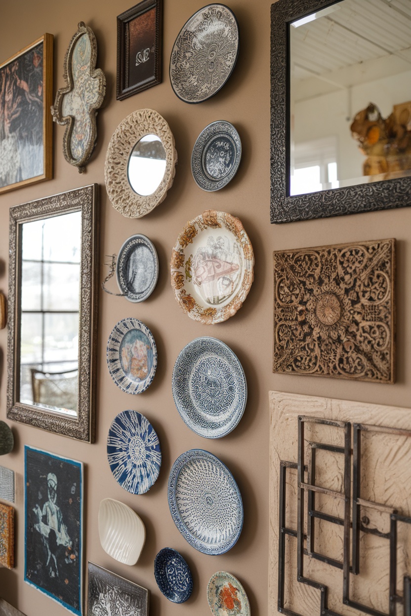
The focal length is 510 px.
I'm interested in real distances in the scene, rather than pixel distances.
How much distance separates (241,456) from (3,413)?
1.37 m

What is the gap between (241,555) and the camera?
1351 mm

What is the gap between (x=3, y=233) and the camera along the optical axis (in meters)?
2.34

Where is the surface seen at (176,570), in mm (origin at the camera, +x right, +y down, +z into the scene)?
(-87, 776, 1497)

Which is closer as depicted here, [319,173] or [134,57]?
[319,173]

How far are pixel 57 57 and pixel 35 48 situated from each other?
14 cm

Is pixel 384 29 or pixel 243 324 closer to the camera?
pixel 384 29

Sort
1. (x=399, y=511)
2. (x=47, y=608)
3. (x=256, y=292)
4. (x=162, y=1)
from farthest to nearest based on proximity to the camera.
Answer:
1. (x=47, y=608)
2. (x=162, y=1)
3. (x=256, y=292)
4. (x=399, y=511)

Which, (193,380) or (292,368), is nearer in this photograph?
(292,368)

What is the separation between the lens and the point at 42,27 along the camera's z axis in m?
2.12

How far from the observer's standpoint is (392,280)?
1062mm

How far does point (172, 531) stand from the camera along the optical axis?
154cm

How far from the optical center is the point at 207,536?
1.41m

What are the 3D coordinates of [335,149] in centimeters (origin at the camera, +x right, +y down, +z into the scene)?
(30, -37, 117)

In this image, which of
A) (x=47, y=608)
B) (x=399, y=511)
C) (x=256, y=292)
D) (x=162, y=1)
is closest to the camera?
(x=399, y=511)

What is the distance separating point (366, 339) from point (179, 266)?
624 mm

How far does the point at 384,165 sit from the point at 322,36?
1.21 ft

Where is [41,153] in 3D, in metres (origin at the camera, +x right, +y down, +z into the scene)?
(-0.67, -0.63, 2.06)

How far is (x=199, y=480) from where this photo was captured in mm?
1440

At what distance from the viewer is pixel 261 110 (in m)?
1.35

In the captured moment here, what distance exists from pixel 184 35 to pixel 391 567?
1497 mm

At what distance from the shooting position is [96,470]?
181 centimetres

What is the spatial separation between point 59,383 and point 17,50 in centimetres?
150
